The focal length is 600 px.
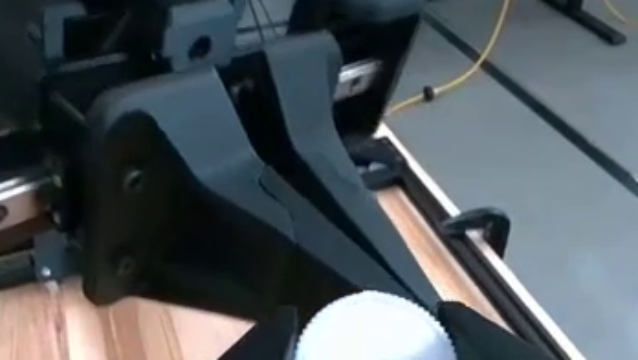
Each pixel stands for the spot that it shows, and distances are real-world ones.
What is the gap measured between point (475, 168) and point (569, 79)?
83.6cm

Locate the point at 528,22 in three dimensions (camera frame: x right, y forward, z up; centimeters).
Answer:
(108.5, 313.7, 80.5)

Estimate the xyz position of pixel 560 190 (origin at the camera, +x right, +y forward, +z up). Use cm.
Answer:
(84.2, 208.0, -3.7)

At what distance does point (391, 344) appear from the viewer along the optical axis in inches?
3.51

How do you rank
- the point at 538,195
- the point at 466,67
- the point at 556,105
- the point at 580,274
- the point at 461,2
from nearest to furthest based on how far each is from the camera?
1. the point at 580,274
2. the point at 538,195
3. the point at 556,105
4. the point at 466,67
5. the point at 461,2

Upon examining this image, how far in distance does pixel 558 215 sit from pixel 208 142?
2.033 m

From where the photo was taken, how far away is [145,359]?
545 millimetres

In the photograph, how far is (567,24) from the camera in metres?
3.107

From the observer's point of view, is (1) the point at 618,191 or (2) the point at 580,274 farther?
(1) the point at 618,191

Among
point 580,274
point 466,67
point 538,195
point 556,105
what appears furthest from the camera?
point 466,67

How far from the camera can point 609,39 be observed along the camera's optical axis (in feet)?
9.682

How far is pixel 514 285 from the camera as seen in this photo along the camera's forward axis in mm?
598

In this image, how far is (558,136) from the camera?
2.338m

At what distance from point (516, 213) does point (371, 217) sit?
6.436ft

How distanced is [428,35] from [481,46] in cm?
26.7

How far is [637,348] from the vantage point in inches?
61.36

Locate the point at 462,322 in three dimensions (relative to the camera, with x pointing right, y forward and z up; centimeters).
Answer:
(2.3, 9.3, -2.3)

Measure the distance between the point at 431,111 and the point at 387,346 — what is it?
2457 millimetres

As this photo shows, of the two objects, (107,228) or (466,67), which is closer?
(107,228)

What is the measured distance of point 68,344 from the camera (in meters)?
0.559

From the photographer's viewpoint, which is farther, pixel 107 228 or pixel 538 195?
pixel 538 195

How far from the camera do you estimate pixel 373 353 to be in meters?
0.088

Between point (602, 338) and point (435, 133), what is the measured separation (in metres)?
1.031
